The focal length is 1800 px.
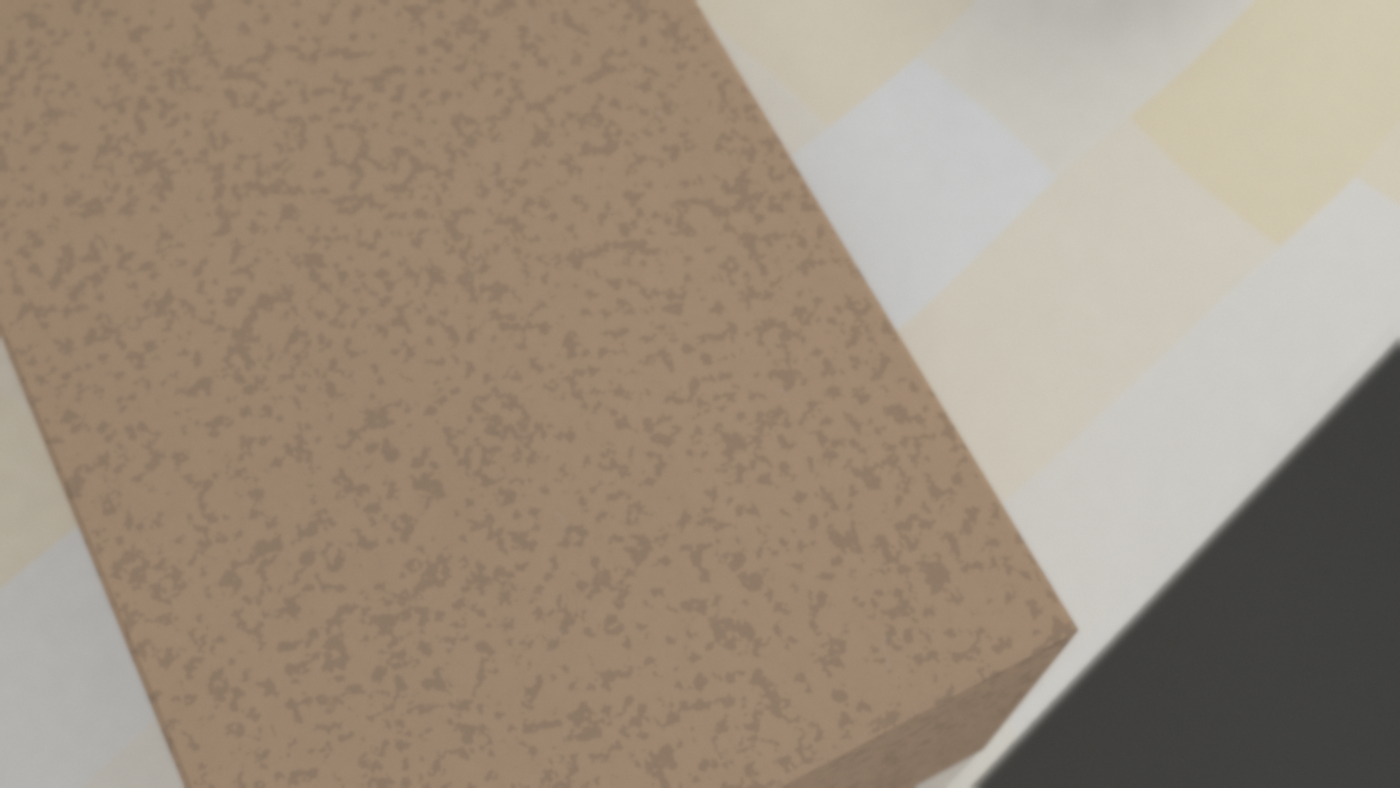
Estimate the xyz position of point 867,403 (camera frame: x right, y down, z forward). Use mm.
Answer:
(17, 1, 187)

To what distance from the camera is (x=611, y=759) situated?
0.567ft

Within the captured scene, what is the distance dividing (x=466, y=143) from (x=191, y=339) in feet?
0.12

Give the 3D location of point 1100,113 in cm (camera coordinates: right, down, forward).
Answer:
(6.1, -4.3, 27.4)

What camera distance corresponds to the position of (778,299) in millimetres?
191

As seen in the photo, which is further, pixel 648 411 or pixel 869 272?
pixel 869 272

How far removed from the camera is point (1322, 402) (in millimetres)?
257

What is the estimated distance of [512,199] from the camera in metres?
0.20

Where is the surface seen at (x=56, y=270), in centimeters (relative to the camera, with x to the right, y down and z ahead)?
(-6.8, -1.3, 19.2)

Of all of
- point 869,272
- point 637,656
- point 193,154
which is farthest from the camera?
point 869,272

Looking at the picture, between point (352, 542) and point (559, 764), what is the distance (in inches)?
1.21

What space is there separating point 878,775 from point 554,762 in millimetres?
47

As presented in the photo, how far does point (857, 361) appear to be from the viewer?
0.19 metres

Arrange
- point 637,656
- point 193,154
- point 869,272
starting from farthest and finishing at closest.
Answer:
1. point 869,272
2. point 193,154
3. point 637,656

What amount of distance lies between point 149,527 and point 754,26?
0.447 feet

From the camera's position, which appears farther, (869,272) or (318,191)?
(869,272)

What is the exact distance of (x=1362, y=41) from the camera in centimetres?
27.9

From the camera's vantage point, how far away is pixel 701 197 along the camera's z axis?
0.20 m

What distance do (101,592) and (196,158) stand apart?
7.6 cm

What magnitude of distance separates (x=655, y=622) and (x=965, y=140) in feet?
0.40

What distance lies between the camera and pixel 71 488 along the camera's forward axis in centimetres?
18.3

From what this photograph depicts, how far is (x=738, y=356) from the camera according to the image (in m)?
0.19
